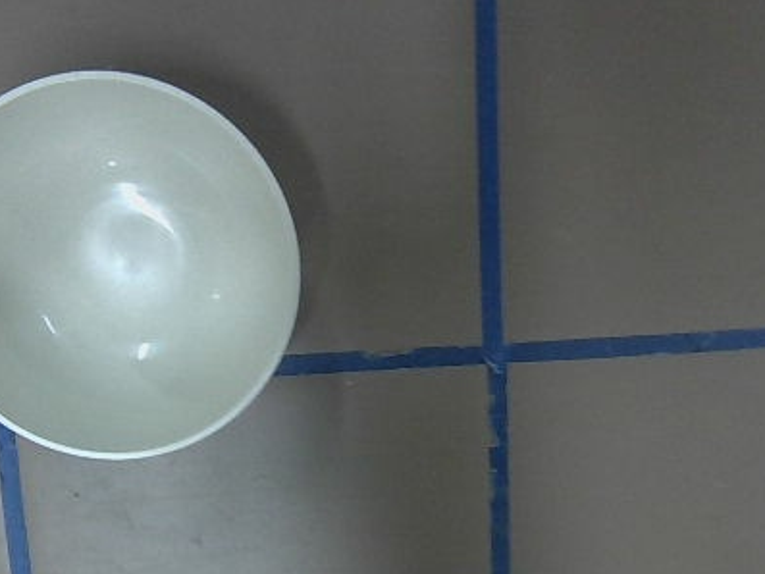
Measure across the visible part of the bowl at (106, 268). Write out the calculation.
Real span ≈ 15.0 cm
Edge pixels: (105, 72), (105, 457)
Span in pixels = 457 - 72 = 385 px
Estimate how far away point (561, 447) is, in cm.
44.5
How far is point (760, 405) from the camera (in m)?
0.45
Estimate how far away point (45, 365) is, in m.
0.40
